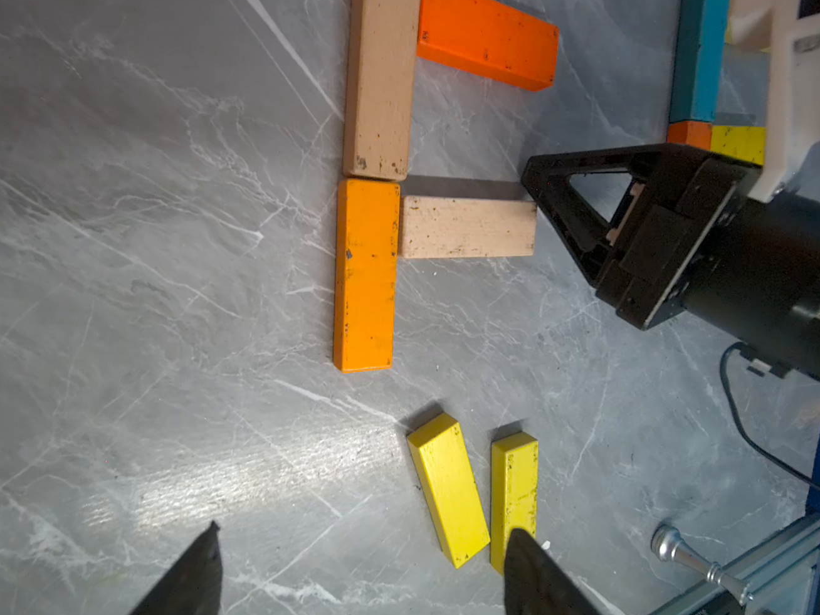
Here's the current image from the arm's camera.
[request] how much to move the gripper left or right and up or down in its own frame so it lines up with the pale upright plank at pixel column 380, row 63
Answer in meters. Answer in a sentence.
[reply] In the gripper's frame, pointing the fingers straight at the pale upright plank at pixel column 380, row 63 calls for a shift of 0.006 meters right and 0.097 meters up.
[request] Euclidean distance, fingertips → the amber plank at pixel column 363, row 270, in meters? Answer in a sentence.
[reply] The gap is 0.130 meters.
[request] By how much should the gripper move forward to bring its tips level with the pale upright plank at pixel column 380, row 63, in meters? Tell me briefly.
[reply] 0.156 meters.
